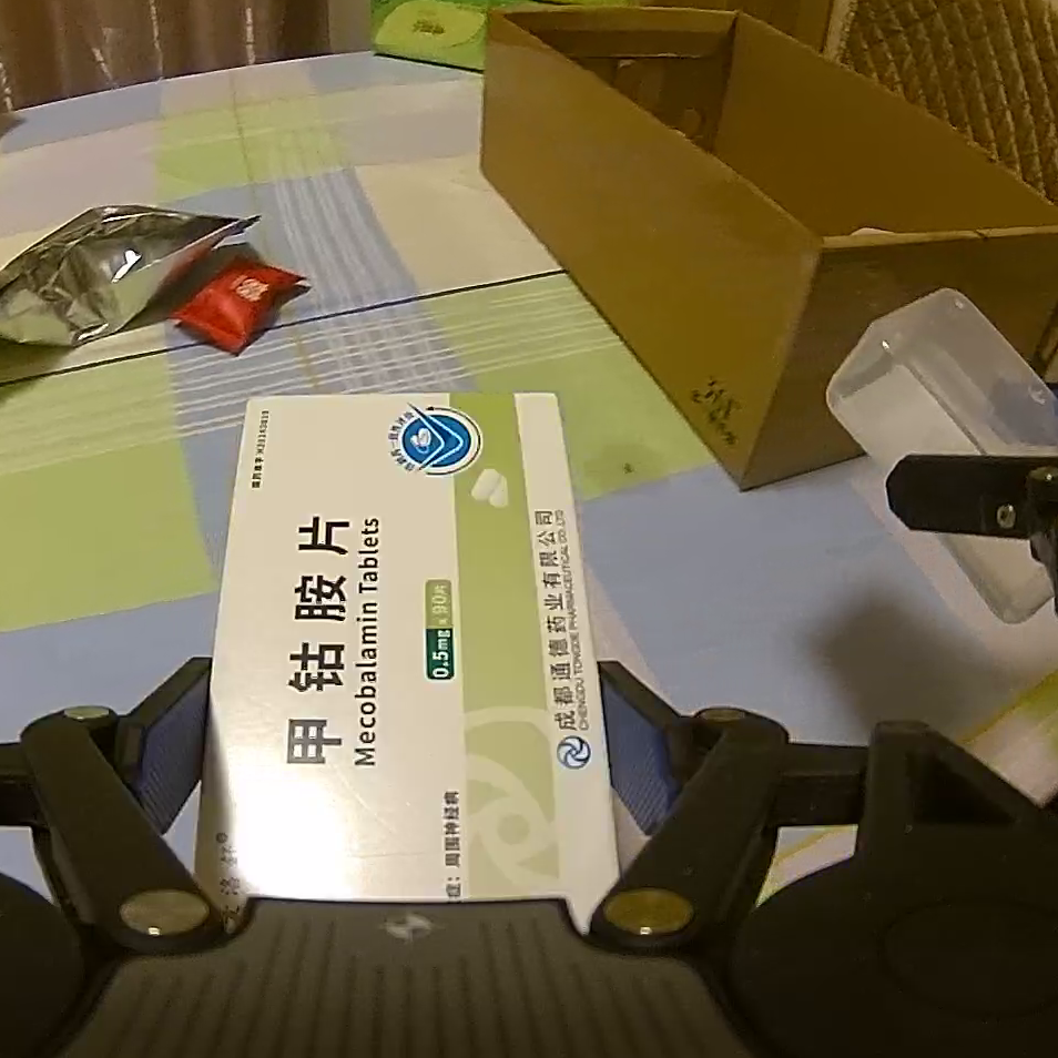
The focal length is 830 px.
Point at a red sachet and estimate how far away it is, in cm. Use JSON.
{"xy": [242, 307], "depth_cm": 43.0}
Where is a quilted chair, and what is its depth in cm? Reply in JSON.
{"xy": [988, 80], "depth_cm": 66.9}
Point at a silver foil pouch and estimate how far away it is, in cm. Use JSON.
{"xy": [81, 291], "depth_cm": 41.8}
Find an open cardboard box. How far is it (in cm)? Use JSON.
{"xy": [733, 213], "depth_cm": 30.8}
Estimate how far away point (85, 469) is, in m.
0.36
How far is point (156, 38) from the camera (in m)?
1.41
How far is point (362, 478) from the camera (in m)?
0.16
